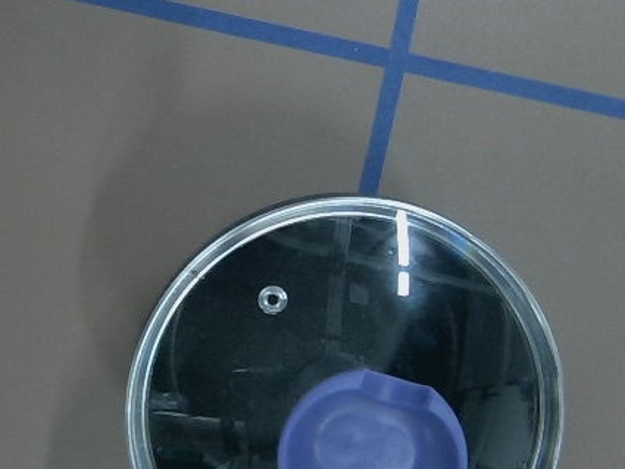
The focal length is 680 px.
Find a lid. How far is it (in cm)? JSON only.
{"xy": [343, 409], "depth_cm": 22.8}
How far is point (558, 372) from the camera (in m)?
0.275
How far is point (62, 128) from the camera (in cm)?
35.0
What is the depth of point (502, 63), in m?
0.353
